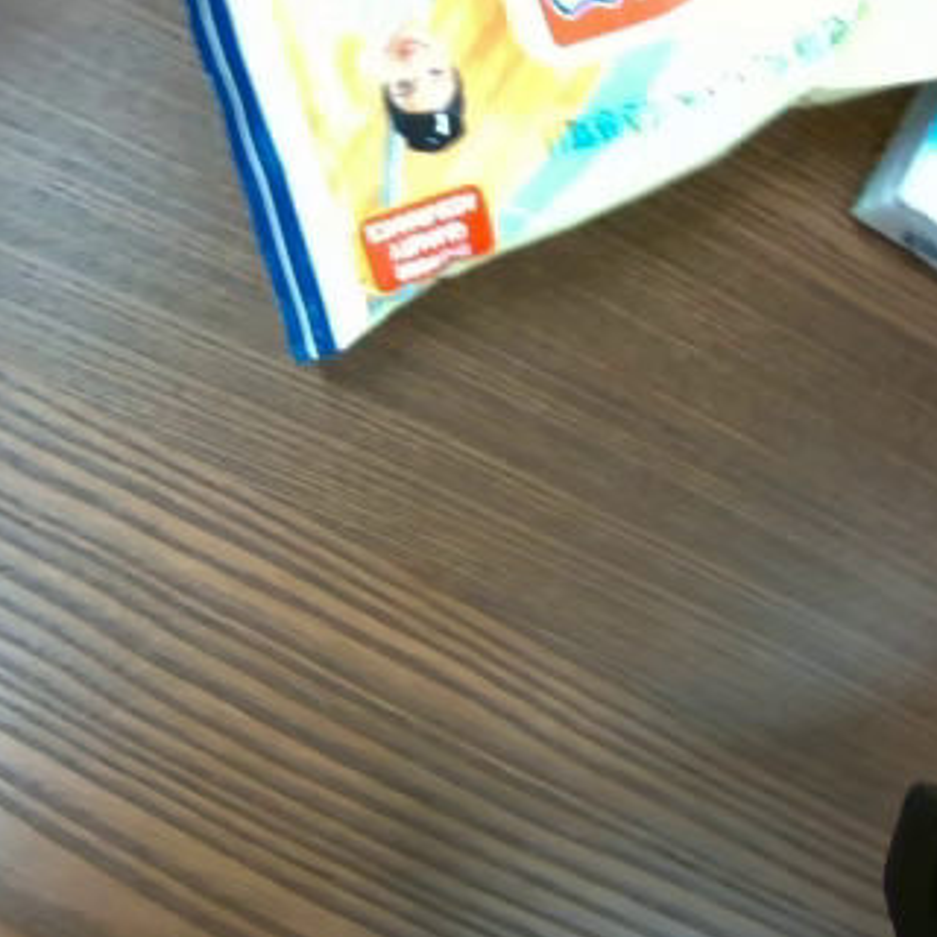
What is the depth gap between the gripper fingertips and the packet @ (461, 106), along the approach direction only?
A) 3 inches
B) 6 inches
B) 6 inches
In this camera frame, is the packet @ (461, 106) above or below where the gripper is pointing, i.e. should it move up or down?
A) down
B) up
B) up
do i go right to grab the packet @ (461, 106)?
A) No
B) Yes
B) Yes
